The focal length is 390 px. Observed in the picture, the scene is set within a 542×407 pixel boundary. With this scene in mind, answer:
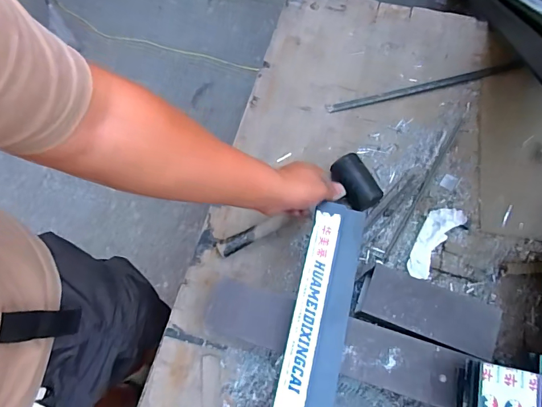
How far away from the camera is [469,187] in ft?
2.440

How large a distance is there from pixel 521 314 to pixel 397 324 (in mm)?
238

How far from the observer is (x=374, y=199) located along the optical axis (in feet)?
2.237

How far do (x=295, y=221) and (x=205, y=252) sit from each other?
0.557 ft

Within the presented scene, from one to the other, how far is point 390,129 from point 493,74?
0.828ft

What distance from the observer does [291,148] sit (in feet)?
2.520

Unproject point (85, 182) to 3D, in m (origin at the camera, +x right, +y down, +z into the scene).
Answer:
(-0.715, -0.080, 1.500)

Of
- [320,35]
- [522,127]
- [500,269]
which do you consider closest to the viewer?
[500,269]

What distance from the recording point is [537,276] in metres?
0.672

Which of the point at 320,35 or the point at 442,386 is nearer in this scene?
the point at 442,386

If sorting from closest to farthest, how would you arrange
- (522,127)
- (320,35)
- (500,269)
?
(500,269) → (522,127) → (320,35)

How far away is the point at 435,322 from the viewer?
1.927 ft

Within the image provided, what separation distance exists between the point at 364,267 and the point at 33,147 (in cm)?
53.4

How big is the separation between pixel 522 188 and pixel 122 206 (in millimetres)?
1276

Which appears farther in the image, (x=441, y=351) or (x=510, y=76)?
(x=510, y=76)

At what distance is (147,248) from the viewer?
4.606 ft

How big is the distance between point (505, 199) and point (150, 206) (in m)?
1.168

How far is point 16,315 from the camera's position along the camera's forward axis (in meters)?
0.406

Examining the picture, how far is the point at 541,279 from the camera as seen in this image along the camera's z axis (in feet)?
2.195

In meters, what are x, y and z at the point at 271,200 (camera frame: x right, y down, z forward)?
(0.001, -0.003, 0.508)

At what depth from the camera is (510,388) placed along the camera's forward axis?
0.488m

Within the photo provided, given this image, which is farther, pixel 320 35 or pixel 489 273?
pixel 320 35

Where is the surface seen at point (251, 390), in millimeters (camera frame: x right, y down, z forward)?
(-30, 294, 615)
